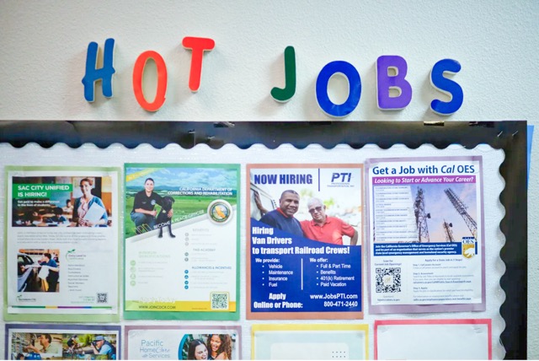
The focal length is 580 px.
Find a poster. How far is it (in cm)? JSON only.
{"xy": [61, 244], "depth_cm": 112.5}
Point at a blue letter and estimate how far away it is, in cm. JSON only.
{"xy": [98, 72], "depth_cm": 111.1}
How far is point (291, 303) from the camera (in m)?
1.120
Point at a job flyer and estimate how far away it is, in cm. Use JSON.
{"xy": [426, 235], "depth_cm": 112.7}
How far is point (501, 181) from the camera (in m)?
1.134
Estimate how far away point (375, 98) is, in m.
1.131
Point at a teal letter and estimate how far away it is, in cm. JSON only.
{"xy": [288, 78], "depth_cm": 111.1}
